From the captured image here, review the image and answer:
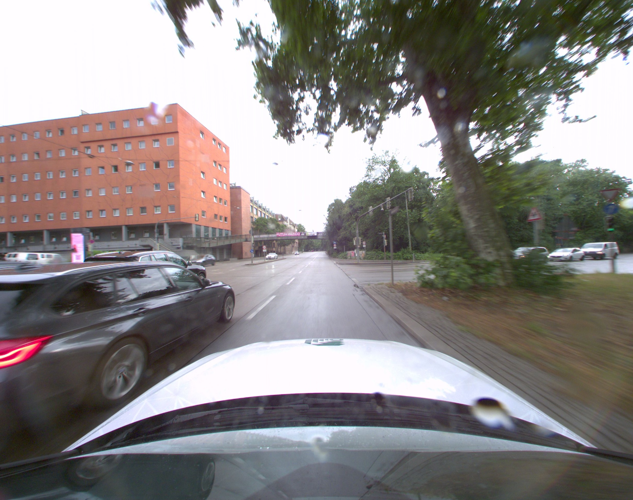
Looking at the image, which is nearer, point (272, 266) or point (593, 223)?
point (272, 266)

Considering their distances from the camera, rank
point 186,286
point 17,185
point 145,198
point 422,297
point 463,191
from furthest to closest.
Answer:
point 17,185, point 145,198, point 463,191, point 422,297, point 186,286

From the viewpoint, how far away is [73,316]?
2125 millimetres

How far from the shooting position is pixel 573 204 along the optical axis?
48194 millimetres

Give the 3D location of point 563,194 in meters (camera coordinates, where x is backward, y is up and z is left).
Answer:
(-50.28, 11.33, -51.42)

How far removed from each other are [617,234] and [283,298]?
71.9 metres

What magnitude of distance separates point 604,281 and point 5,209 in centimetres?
8165

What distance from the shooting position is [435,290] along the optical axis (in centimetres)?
775

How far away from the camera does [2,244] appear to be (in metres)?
50.4

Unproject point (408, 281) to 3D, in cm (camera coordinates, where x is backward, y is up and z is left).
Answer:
(-1094, -149, -403)

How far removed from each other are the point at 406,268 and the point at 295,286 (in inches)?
499

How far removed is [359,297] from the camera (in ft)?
25.4

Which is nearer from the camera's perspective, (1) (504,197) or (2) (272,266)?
(1) (504,197)

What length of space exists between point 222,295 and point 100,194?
56.0 metres

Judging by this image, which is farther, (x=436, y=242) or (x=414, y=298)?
(x=436, y=242)

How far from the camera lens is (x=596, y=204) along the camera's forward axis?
4661 centimetres

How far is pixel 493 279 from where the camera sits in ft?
20.7

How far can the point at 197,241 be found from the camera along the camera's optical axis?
45.7m

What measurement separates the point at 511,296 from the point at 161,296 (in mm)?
8165

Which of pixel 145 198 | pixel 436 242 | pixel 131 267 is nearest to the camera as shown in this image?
pixel 131 267

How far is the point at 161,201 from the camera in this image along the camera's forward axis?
41655 mm

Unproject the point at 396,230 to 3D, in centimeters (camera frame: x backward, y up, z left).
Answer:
(-4356, 323, -1385)

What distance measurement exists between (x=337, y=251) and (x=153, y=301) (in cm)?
4549
